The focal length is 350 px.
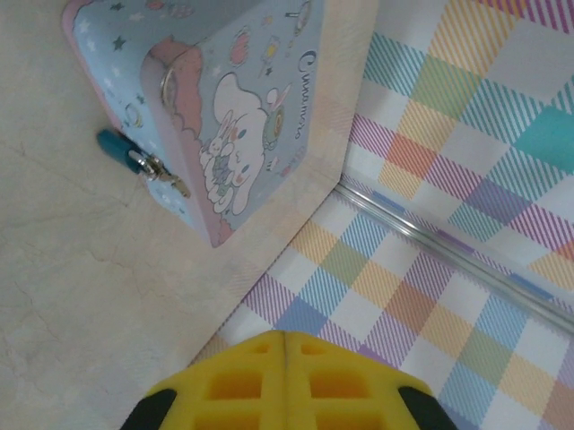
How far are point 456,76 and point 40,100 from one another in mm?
526

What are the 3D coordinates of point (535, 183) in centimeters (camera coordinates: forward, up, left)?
(56.5, 5.4, -41.2)

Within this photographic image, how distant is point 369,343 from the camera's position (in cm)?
75.8

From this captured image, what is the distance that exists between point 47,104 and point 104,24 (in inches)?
2.28

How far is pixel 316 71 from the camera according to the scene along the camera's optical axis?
25.3cm

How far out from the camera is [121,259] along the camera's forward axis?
12.49 inches

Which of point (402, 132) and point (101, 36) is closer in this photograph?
point (101, 36)

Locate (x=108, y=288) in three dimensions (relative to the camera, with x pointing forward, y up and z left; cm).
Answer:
(32.3, -6.6, 16.0)

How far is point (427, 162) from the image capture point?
678mm

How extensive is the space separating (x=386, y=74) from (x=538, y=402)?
2.326 ft

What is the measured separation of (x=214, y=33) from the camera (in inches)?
6.12

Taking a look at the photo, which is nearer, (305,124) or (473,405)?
(305,124)

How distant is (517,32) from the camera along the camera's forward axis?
42.4 centimetres

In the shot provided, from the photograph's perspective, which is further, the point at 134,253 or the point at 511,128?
the point at 511,128

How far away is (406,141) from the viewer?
67.2cm

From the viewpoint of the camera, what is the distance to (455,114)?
56.1 centimetres

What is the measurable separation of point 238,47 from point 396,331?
73.7 centimetres

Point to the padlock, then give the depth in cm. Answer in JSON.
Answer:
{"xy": [116, 147], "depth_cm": 22.0}
